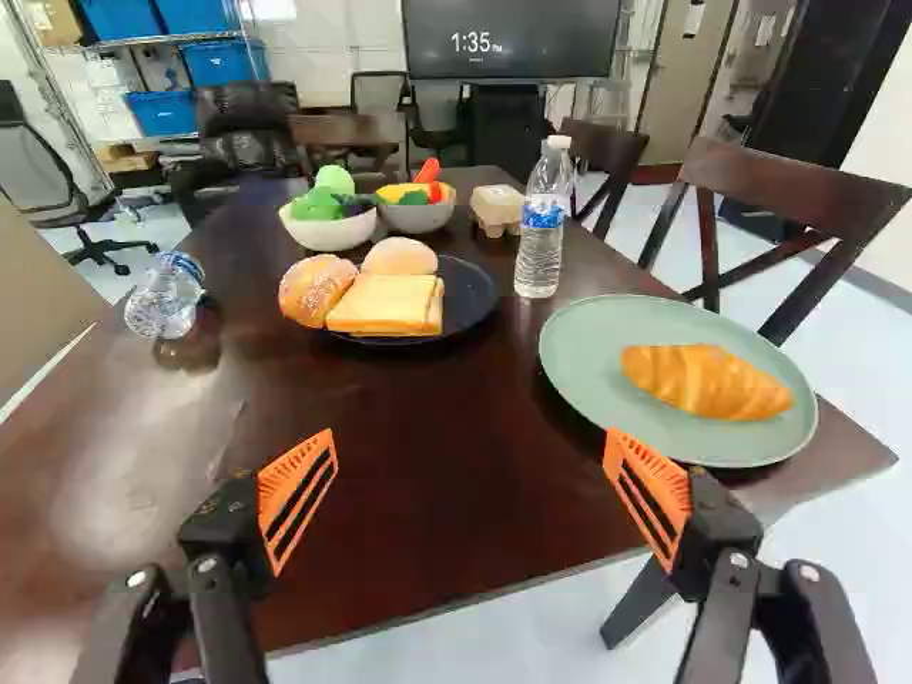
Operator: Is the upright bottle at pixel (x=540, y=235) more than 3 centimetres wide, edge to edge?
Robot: yes
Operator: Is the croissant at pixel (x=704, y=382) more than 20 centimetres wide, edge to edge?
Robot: no
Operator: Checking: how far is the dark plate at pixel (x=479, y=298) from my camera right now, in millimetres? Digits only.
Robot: 465
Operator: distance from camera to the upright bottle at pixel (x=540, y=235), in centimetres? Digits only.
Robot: 42.2
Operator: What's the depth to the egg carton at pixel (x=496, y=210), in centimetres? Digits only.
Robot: 61.7
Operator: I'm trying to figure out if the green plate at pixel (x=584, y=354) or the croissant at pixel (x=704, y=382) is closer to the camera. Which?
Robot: croissant
